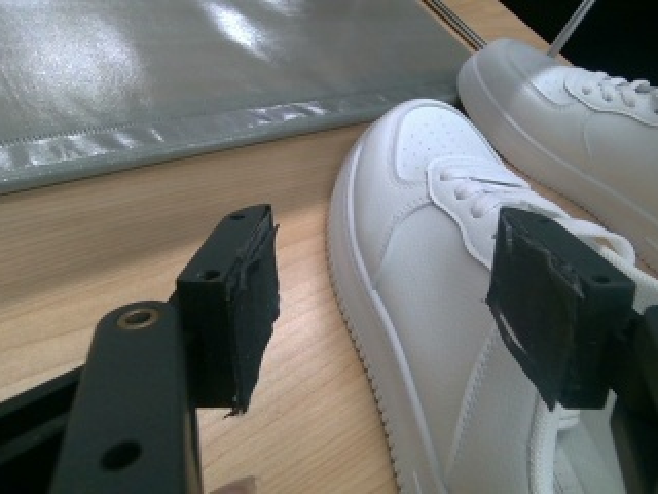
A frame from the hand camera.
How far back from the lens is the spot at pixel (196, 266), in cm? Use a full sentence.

The spot at pixel (196, 266) has a depth from the camera of 8.3 centimeters.

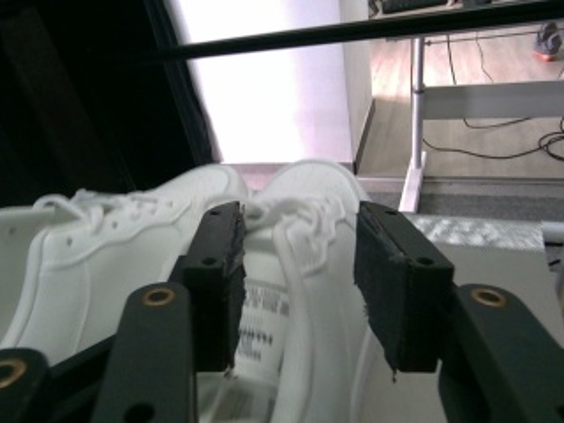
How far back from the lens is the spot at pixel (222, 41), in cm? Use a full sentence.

The spot at pixel (222, 41) has a depth from the camera of 109.3 centimeters.

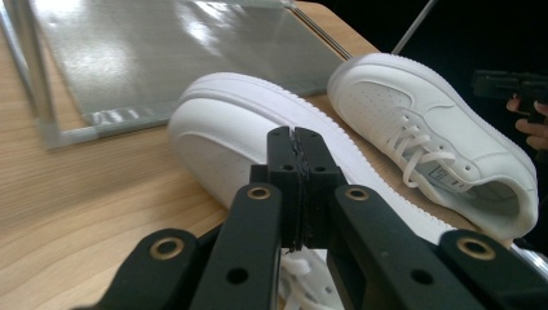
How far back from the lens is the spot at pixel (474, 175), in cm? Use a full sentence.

The spot at pixel (474, 175) has a depth from the camera of 28.3 centimeters.

